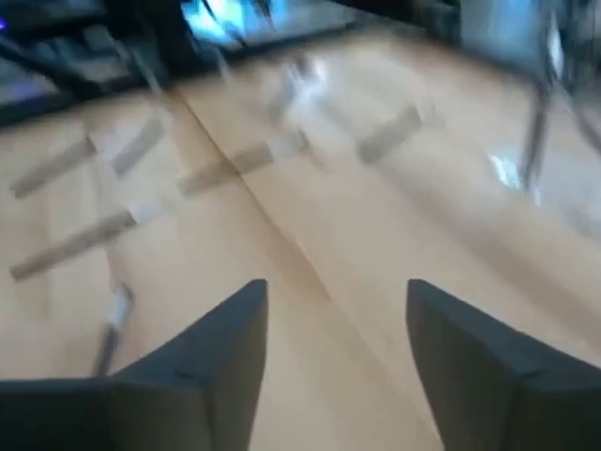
[INFO] closer: the spot at pixel (418, 184) or the spot at pixel (381, 316): spot at pixel (381, 316)
[INFO] nearer to lens (the spot at pixel (70, 40) / the spot at pixel (415, 372)): spot at pixel (415, 372)
[INFO] the spot at pixel (266, 49) camera depth (centimeters): 67
[INFO] est. distance the spot at pixel (403, 125) to the spot at pixel (418, 184) (centimeters): 12
[INFO] depth of the spot at pixel (403, 125) (centimeters): 47
[INFO] depth at the spot at pixel (358, 323) (centimeters): 27
